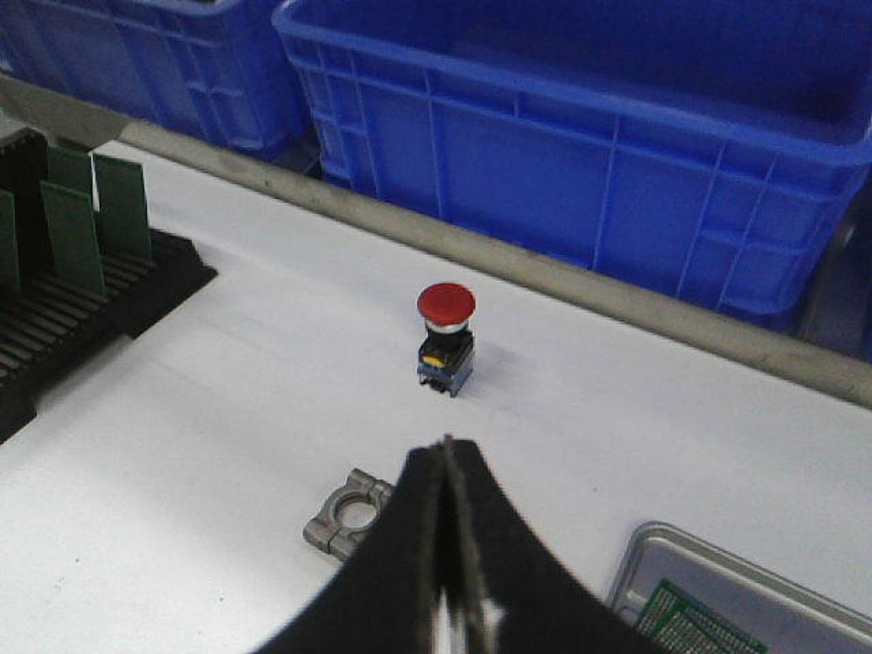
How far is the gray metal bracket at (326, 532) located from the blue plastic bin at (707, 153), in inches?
12.6 inches
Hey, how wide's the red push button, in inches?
1.5 inches
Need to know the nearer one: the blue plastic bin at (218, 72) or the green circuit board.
the green circuit board
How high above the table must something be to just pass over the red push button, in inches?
3.1 inches
